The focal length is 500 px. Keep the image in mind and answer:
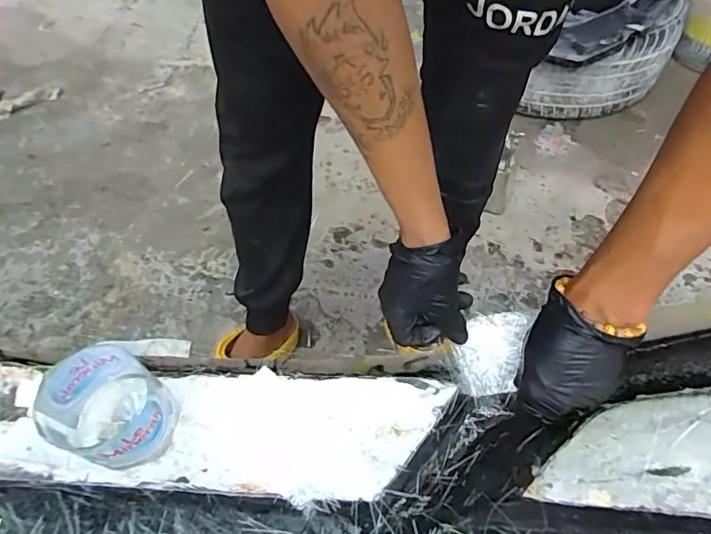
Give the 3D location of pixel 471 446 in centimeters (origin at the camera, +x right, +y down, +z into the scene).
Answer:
(12.0, 18.4, 51.6)

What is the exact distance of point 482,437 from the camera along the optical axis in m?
0.517

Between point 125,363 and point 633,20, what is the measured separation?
1.224m

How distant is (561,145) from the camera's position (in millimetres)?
1251

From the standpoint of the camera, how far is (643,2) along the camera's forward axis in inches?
44.30

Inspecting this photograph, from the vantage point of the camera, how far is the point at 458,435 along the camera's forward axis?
0.523 metres

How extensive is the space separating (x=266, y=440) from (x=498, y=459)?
0.222 metres

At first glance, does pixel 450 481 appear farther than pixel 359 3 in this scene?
Yes

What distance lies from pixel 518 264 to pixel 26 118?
4.331 feet

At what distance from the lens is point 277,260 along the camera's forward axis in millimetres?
698

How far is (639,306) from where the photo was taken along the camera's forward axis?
376mm

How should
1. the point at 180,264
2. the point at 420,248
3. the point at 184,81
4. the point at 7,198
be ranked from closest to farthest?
the point at 420,248 → the point at 180,264 → the point at 7,198 → the point at 184,81

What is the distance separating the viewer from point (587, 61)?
3.710 ft

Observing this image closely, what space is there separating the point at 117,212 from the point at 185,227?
6.87 inches

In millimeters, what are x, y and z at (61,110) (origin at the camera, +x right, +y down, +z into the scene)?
(-804, -429, 1374)

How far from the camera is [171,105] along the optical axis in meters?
1.354

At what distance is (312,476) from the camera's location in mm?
455

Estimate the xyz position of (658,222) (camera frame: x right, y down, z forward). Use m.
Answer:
(0.201, -0.030, 0.333)

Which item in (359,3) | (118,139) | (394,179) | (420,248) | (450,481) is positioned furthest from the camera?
(118,139)

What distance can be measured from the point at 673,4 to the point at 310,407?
128.4cm

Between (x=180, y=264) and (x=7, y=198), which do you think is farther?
(x=7, y=198)

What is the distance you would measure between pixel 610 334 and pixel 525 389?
0.276 feet

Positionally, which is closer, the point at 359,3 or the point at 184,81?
the point at 359,3
